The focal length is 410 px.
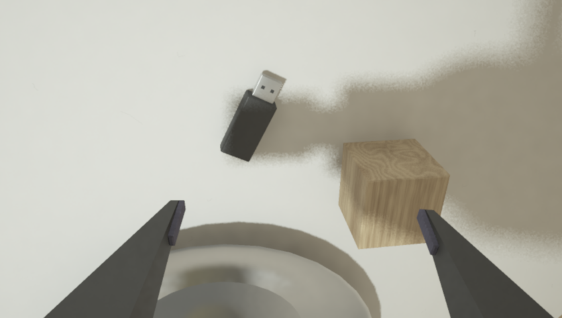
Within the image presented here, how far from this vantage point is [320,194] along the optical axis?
0.838ft

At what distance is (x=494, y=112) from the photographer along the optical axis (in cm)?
24.4

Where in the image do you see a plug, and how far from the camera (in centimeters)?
(251,118), 21.4 centimeters

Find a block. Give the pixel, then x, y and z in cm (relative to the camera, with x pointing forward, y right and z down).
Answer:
[389, 191], at (20.6, 5.5, 1.6)

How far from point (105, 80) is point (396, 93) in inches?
6.12

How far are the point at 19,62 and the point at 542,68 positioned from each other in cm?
27.8

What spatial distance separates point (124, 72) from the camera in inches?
8.00

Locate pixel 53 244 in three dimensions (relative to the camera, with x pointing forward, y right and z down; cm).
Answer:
(24.6, -13.8, 5.2)

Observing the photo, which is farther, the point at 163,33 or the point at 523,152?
the point at 523,152

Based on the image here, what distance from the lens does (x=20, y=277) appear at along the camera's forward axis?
25.5cm

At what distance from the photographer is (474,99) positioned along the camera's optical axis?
0.238m

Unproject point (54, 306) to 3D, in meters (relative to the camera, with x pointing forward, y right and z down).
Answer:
(0.269, -0.150, 0.098)

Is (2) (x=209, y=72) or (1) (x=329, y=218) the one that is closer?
(2) (x=209, y=72)

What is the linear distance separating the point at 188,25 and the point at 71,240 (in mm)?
149

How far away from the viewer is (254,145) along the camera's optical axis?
22.1cm

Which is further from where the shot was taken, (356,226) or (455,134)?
(455,134)

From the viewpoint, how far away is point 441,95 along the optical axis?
9.20 inches

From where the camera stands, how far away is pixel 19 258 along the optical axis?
248 millimetres
